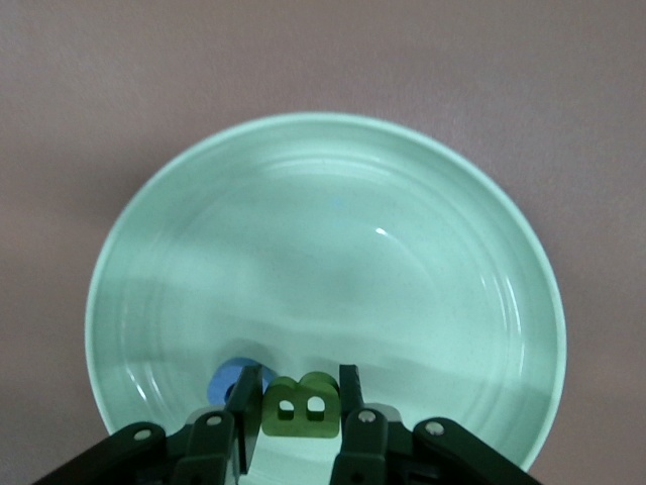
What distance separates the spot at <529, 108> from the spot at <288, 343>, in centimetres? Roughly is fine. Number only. 15
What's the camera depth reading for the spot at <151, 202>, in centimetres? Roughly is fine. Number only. 16
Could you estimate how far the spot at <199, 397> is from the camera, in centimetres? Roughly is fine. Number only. 19
